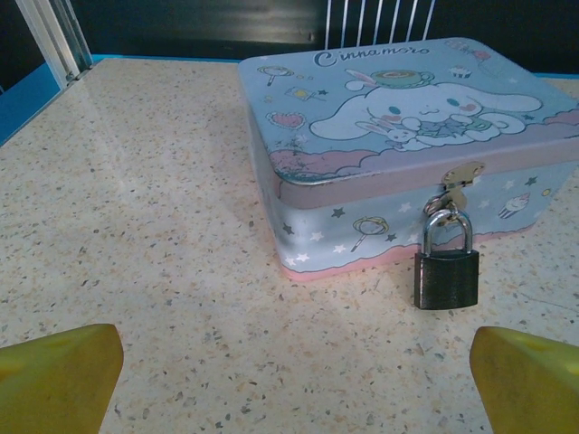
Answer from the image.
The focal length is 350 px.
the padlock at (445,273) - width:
31 mm
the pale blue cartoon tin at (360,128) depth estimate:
171 mm
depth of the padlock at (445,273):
175 mm
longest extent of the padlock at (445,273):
50 mm
